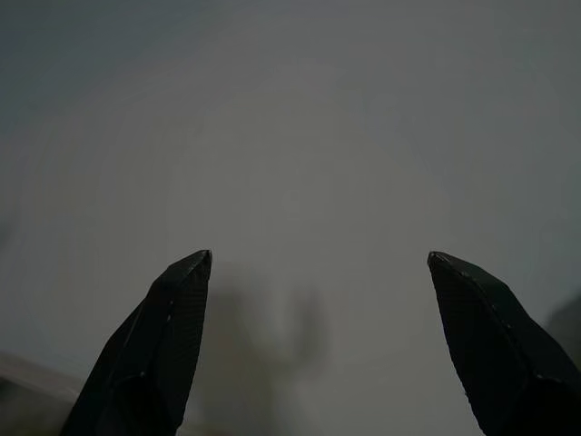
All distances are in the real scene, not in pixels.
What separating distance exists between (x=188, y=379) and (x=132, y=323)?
2.0 cm

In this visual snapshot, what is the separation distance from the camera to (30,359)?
0.243 metres

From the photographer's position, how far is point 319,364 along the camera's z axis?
0.251m

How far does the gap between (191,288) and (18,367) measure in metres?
0.229

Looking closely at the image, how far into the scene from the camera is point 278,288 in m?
0.275

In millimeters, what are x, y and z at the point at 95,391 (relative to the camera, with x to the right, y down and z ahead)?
(-33, 30, 62)

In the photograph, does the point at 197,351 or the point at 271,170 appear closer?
the point at 197,351

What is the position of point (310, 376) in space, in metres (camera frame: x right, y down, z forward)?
(0.012, 0.110, 0.247)

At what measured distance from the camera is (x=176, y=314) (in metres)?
0.080

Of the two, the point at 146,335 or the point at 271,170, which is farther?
the point at 271,170

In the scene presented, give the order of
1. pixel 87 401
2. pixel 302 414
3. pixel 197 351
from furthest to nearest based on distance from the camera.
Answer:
pixel 302 414 > pixel 197 351 > pixel 87 401

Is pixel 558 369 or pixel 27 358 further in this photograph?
pixel 27 358

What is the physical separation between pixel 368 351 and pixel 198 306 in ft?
0.622

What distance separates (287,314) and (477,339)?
196mm

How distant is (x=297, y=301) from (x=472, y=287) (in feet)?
0.643

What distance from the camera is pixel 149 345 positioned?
70 millimetres

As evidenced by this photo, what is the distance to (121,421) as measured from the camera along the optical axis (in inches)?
2.47

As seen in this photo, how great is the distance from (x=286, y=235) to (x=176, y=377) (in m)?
0.221

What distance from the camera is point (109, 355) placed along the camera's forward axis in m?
0.069

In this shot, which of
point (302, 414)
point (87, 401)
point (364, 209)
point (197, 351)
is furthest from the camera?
point (364, 209)

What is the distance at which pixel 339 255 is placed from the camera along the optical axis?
0.291 metres

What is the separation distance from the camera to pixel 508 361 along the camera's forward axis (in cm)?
7.0

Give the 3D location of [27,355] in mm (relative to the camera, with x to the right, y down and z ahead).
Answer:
(-175, 95, 244)
